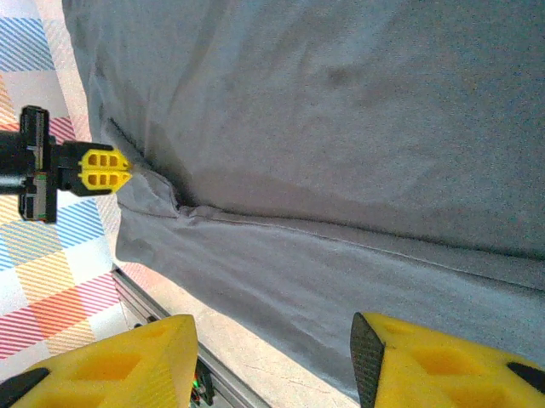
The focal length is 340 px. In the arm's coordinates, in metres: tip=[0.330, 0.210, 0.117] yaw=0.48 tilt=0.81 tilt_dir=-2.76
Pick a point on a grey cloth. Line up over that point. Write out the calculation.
Grey cloth: pixel (341, 110)
Going straight down, the gripper lands at: (432, 219)
Error right in the image ≈ -0.055 m
Error up in the image ≈ 0.047 m
Image right, in the arm's axes = (cos(yaw), sin(yaw)) = (cos(0.48), sin(0.48)) = (0.887, 0.462)
Image up, in the arm's axes = (-sin(yaw), cos(yaw)) = (-0.462, 0.887)
Move = error right · image right + error up · image up = -0.055 · (0.887, 0.462) + 0.047 · (-0.462, 0.887) = (-0.070, 0.016) m
Target = tip + move = (0.330, 0.210) + (-0.070, 0.016) = (0.260, 0.226) m
Length of the move = √((-0.070)² + 0.016²) = 0.072 m
Lined up already (within 0.02 m)? 0.072 ≥ 0.02, so no
